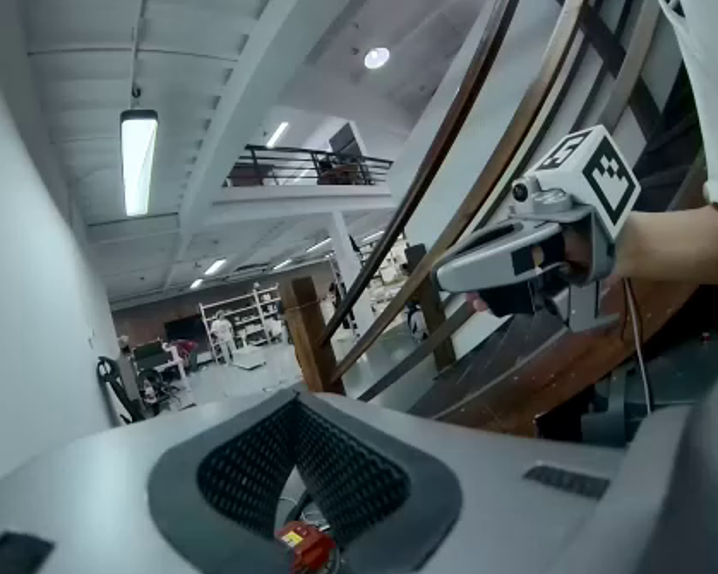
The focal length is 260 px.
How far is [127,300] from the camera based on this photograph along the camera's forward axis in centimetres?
438.8

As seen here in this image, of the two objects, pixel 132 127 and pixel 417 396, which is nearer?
pixel 132 127

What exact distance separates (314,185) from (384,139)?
12.375 ft

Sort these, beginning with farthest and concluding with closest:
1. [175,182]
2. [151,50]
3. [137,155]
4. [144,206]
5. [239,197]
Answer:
[239,197] > [175,182] > [144,206] > [137,155] > [151,50]

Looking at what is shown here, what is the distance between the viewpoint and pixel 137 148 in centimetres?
92.6

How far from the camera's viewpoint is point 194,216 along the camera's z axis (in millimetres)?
2388

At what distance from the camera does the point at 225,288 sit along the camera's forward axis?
5.96 m

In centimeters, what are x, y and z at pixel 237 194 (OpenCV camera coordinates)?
(-156.0, -122.9, 298.8)

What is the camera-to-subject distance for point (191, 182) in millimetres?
1974

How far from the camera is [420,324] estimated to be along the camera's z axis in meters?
3.97

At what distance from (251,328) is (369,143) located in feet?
17.92

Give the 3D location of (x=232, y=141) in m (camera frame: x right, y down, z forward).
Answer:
(-0.845, -1.029, 1.485)

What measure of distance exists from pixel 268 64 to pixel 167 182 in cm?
161.8

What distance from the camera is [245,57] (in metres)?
1.00

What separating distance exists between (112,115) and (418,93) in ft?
23.31

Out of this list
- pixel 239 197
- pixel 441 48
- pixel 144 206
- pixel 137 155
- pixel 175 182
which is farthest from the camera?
pixel 441 48

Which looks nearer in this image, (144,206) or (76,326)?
(76,326)

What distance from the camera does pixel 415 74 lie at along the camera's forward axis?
5151 millimetres

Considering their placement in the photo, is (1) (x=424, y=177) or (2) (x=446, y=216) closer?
(1) (x=424, y=177)

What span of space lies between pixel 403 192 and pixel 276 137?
14.091ft

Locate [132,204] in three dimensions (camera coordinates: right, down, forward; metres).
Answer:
(-1.656, -0.615, 1.390)

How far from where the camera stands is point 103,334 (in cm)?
170.9

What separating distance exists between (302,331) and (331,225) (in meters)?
3.32
